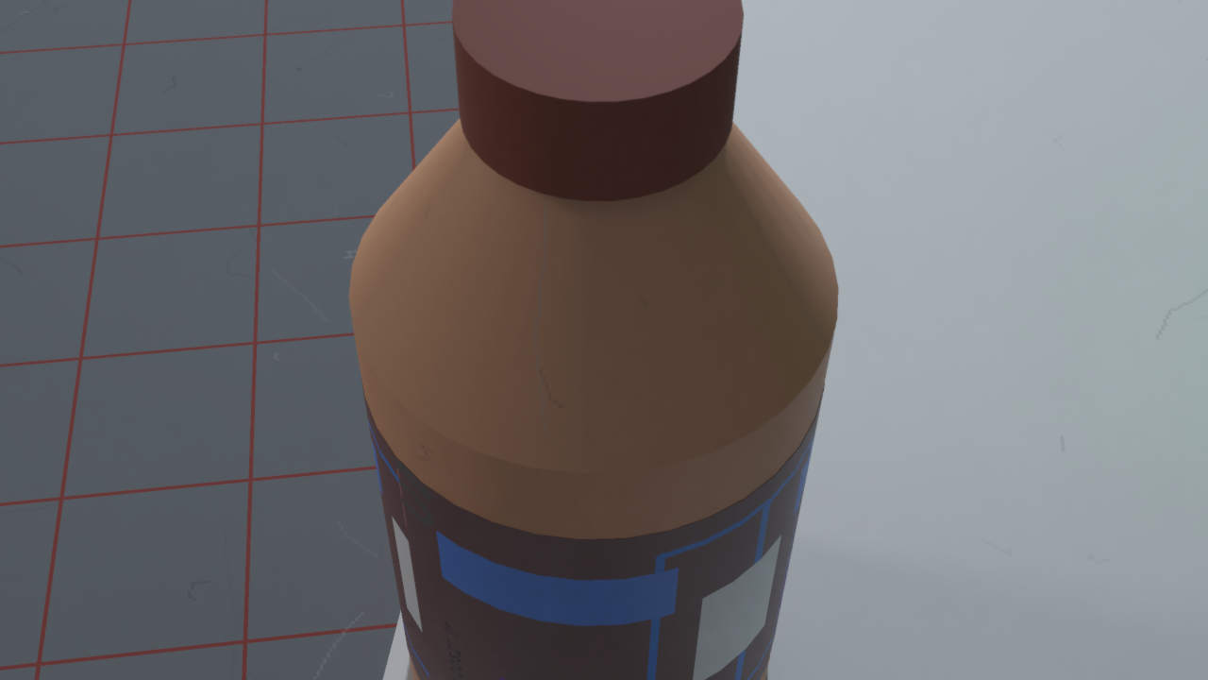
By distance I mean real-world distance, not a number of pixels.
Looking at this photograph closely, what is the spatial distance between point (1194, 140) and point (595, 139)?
23.8 centimetres

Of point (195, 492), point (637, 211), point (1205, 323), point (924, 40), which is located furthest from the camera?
point (924, 40)

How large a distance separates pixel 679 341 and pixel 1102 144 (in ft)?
0.695

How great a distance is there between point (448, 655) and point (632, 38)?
0.097 m

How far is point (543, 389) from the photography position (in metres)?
0.157

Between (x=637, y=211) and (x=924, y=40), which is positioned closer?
(x=637, y=211)

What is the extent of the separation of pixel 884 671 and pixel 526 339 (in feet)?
0.387

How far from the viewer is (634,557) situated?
17.2 cm

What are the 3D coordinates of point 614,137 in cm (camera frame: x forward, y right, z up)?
(14.3, 0.1, 2.0)

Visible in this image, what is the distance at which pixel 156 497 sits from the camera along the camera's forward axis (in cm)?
26.7

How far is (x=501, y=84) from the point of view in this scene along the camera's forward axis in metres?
0.142

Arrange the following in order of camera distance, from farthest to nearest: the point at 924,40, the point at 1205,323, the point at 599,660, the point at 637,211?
the point at 924,40 > the point at 1205,323 > the point at 599,660 > the point at 637,211

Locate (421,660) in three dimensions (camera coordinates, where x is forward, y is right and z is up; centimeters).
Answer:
(21.7, -2.7, -4.8)

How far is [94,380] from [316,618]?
0.240 feet

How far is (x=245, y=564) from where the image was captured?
25.8cm

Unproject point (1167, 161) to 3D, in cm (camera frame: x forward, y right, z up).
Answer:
(33.1, 12.8, 4.1)

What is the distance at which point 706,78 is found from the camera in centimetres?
14.3

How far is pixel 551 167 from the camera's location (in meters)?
0.147

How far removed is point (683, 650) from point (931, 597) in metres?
0.077

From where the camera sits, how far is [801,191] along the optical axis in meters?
0.322

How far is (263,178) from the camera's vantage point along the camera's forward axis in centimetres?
32.5

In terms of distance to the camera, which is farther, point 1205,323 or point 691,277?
point 1205,323

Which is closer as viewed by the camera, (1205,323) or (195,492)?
(195,492)
